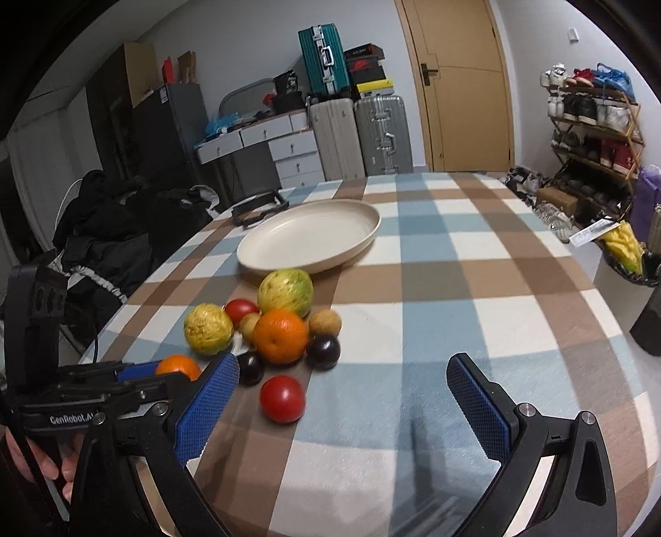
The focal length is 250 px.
1. Range to the red tomato at (283, 399) (mm)? Write numbers in words.
One hundred forty millimetres
2. Judge whether the point at (236, 317) lies more than 400 millimetres away from the camera.
Nope
3. Tell me the distance from the viewpoint to the point at (419, 266). (in mm) Write numbers in words.
Two hundred sixty-one millimetres
4. I want to know how far the point at (443, 100) is from the camera. (in mm) Write numbers in words.
One thousand six hundred twenty-six millimetres
5. Could you figure out which of the point at (559, 264) and the point at (481, 184) is farther away?
The point at (481, 184)
